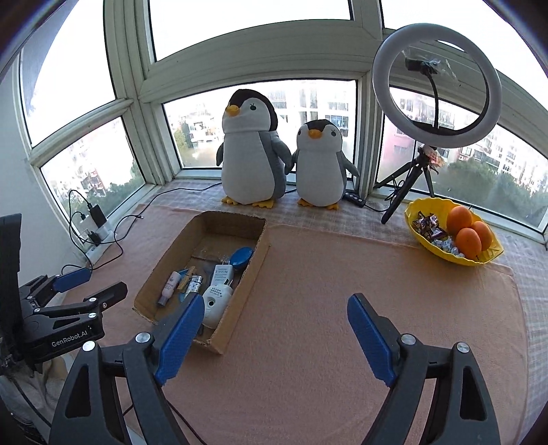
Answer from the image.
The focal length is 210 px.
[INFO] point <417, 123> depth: 11.5 in
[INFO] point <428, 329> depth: 10.3 in
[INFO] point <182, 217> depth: 21.9 in
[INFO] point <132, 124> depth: 21.5 in
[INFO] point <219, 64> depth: 14.9 in
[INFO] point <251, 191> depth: 20.7 in
